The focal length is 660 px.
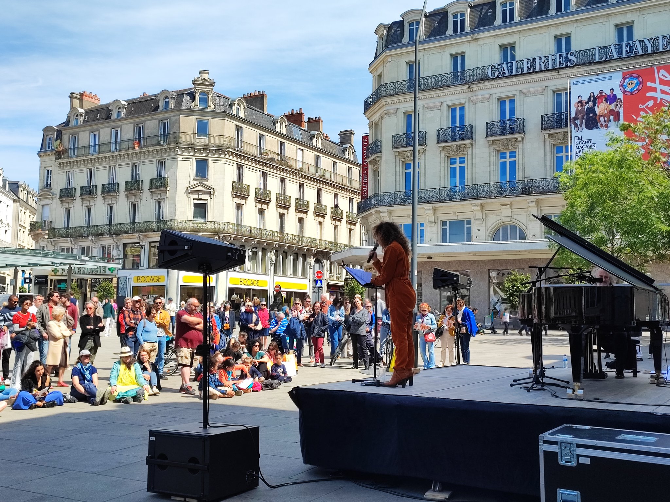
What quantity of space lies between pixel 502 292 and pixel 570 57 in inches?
539

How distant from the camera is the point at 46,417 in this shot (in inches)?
389

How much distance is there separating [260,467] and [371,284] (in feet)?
7.65

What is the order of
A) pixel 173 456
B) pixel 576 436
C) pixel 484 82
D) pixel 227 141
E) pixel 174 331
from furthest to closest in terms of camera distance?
pixel 227 141 → pixel 484 82 → pixel 174 331 → pixel 173 456 → pixel 576 436

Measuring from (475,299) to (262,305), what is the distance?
74.2ft

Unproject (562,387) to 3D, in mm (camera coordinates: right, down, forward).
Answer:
(2409, 1448, 6973)

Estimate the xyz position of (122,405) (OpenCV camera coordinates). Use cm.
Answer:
(-363, 263, 1123)

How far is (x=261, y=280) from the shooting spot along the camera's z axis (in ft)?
181

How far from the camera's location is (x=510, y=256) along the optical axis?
125 feet

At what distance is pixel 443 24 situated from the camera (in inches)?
1609

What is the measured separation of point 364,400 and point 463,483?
3.95ft

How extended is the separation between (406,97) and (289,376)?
1145 inches

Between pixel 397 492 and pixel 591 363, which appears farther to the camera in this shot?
pixel 591 363

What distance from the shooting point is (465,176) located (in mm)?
38938

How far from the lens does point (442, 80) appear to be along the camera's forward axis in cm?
3988

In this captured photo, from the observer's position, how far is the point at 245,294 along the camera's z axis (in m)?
53.7

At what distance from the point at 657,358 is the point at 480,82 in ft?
109

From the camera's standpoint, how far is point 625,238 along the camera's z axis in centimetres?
2652

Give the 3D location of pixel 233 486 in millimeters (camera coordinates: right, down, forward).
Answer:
(-885, 2064, 5750)

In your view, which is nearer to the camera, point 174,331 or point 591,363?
point 591,363

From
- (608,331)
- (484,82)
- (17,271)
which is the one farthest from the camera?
(484,82)

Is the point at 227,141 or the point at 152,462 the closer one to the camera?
the point at 152,462

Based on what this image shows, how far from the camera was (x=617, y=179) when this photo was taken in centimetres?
2648
